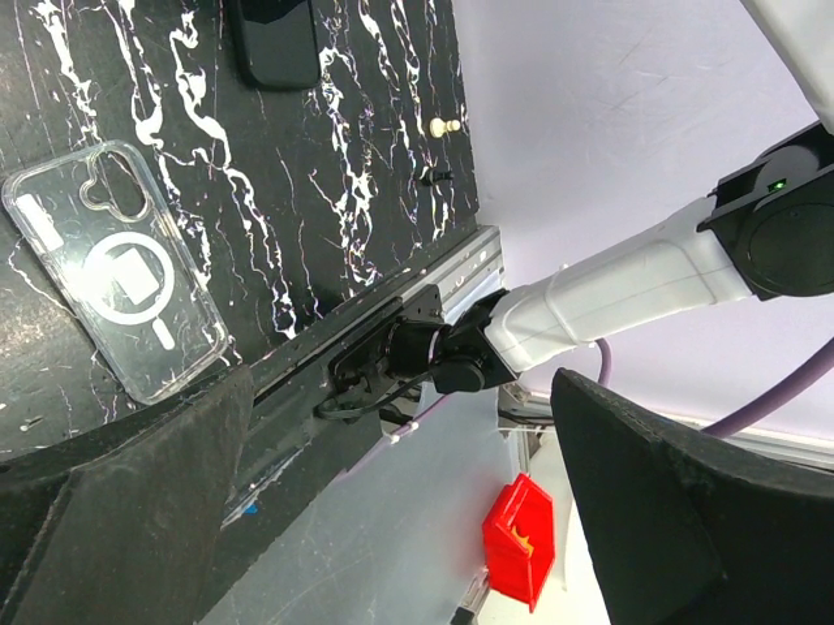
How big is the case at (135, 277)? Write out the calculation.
True size ≈ 15.3 cm
Opposite edges: (59, 159), (197, 372)
Size in the image = sqrt((197 - 59)^2 + (372 - 159)^2) = 254 px
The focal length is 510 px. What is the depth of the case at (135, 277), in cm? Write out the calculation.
Distance = focal length * true size / size in the image = 510 * 15.3 / 254 = 30.7 cm
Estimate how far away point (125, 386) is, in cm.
30.9
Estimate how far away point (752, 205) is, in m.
0.28
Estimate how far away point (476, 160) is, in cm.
69.8
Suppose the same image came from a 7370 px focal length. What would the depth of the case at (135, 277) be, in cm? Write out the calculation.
Distance = focal length * true size / size in the image = 7370 * 15.3 / 254 = 443.9 cm
